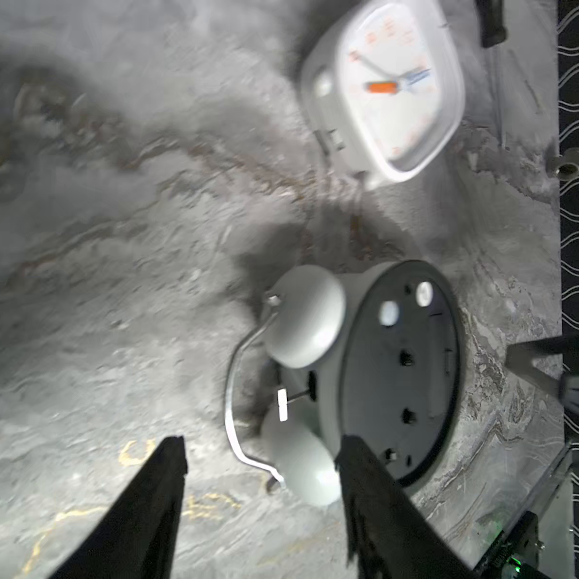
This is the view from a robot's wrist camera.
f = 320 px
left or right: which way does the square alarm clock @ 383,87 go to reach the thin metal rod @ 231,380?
Left.
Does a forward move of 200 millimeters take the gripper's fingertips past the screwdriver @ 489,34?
Nope.
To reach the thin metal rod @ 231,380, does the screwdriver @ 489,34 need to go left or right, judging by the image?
Left.
